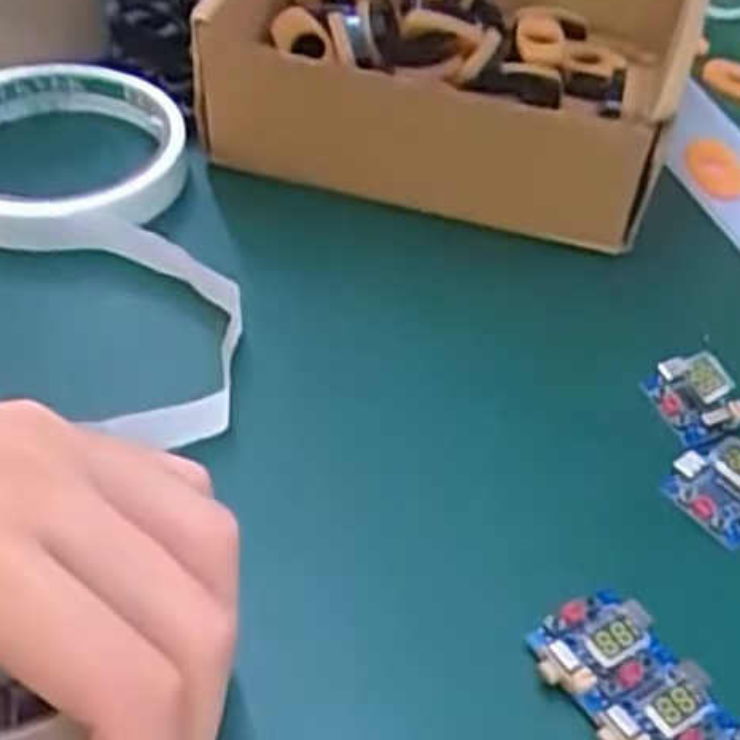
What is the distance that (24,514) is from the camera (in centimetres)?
20.0

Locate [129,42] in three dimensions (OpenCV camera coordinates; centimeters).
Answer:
(-9.4, -12.9, 44.7)

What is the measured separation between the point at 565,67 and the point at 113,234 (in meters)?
0.192

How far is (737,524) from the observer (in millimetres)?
298

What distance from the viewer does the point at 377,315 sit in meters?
0.346

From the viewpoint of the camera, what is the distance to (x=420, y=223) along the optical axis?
387mm

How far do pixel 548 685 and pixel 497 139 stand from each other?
0.196 metres

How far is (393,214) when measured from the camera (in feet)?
1.260

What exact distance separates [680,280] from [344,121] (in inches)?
5.11

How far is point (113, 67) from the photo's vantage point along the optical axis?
0.424m

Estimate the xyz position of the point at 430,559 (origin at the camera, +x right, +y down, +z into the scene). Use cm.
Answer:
(1.7, 5.3, 30.2)

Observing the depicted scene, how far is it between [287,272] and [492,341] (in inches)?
3.03

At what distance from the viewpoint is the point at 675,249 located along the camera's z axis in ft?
1.286

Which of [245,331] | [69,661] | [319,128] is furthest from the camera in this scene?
[319,128]

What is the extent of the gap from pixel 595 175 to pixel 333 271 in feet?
0.378

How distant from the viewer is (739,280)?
0.379 m

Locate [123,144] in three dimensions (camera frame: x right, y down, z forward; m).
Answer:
(-0.093, -0.085, 0.425)

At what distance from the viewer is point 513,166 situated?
39.6cm

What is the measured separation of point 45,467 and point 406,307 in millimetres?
157

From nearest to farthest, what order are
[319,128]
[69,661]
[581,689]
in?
1. [69,661]
2. [581,689]
3. [319,128]

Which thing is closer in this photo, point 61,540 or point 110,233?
point 61,540

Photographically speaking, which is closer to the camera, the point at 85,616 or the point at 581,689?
the point at 85,616
